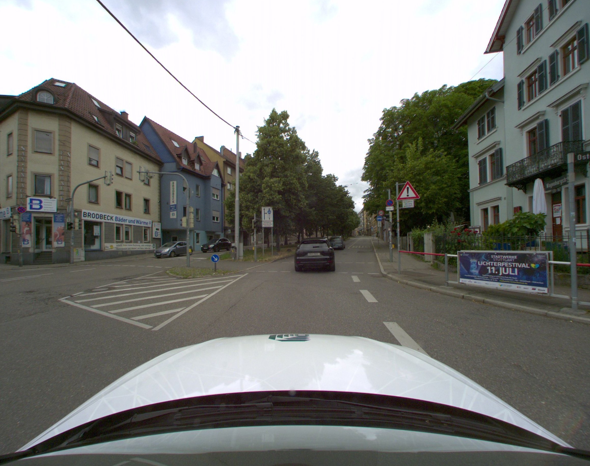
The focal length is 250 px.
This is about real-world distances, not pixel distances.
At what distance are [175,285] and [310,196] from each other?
22.3 meters

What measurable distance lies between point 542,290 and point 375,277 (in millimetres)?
4646

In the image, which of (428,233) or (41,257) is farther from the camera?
(41,257)

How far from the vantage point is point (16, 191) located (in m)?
17.3

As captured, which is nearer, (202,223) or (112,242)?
(112,242)

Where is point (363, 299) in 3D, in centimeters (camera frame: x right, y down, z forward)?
(177, 171, 647)

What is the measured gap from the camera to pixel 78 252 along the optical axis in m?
18.8

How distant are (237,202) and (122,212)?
45.1ft

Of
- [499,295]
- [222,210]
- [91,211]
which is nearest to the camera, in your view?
[499,295]

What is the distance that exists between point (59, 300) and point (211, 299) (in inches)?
164

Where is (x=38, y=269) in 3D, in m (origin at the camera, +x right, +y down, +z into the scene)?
(-15.68, 2.20, 14.43)

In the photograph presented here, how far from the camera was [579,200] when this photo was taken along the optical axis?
11.4 m

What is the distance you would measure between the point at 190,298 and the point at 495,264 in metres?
7.95

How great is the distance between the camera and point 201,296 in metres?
6.89

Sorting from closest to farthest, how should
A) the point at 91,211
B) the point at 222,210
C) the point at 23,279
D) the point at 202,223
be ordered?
1. the point at 23,279
2. the point at 91,211
3. the point at 202,223
4. the point at 222,210

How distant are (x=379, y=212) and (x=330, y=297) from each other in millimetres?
23359

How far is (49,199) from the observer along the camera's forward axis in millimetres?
17812

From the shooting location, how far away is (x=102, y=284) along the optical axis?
9.17 metres

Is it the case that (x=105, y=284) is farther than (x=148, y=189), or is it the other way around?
(x=148, y=189)

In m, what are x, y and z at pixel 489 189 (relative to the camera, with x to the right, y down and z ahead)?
(13.43, -2.94, 17.74)

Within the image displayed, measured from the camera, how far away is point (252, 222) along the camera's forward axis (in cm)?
2043

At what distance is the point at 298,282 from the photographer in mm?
8979

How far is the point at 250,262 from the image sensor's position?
54.8 ft
